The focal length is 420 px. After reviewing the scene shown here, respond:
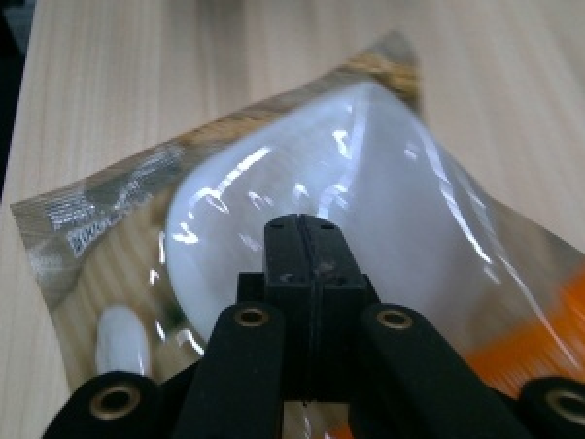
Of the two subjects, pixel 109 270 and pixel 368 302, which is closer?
pixel 368 302

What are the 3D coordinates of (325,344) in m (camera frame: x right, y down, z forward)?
(0.006, 0.022, 0.076)

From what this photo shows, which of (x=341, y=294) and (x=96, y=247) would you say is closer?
(x=341, y=294)

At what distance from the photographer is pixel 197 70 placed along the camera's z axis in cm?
17.2

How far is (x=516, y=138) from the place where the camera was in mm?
167

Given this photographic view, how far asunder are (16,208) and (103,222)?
0.04 m

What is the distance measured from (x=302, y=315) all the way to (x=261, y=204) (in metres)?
0.03

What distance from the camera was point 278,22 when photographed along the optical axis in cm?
18.4

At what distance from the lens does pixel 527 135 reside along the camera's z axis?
0.551 feet

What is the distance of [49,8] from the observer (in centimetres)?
18.1

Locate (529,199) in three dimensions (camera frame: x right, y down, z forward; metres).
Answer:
(0.084, -0.007, 0.157)

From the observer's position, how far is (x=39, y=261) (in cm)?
13.8

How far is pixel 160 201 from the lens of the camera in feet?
0.46

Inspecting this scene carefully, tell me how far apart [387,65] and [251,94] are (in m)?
0.06

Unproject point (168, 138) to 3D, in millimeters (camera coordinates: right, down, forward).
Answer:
(-48, -31, 158)

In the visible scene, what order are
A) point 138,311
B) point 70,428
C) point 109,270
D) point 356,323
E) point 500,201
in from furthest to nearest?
1. point 500,201
2. point 109,270
3. point 138,311
4. point 356,323
5. point 70,428

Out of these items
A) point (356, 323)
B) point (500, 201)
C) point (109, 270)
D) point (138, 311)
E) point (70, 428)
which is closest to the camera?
point (70, 428)

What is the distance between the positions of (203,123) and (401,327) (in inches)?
4.69

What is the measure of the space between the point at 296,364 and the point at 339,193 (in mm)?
41

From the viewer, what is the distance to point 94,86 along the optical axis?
0.17 metres

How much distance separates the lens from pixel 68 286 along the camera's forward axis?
0.13m

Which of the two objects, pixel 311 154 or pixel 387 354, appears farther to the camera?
pixel 311 154
